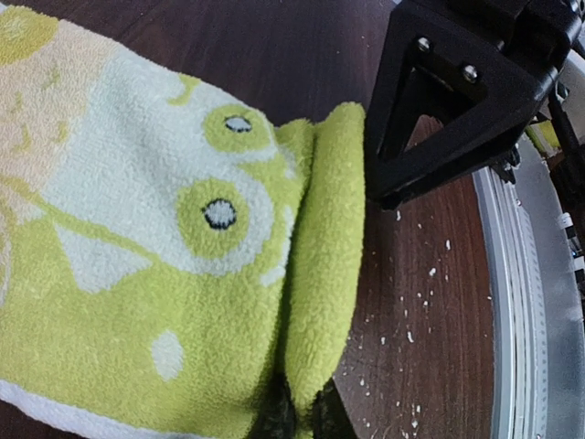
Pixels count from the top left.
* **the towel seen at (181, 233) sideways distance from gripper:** 0.036 meters to the left
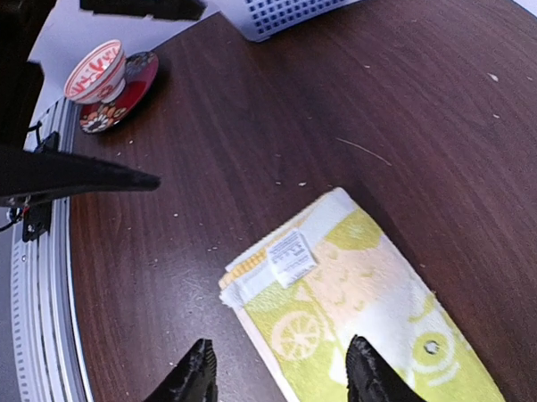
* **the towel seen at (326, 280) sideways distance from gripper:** 0.033 meters to the right
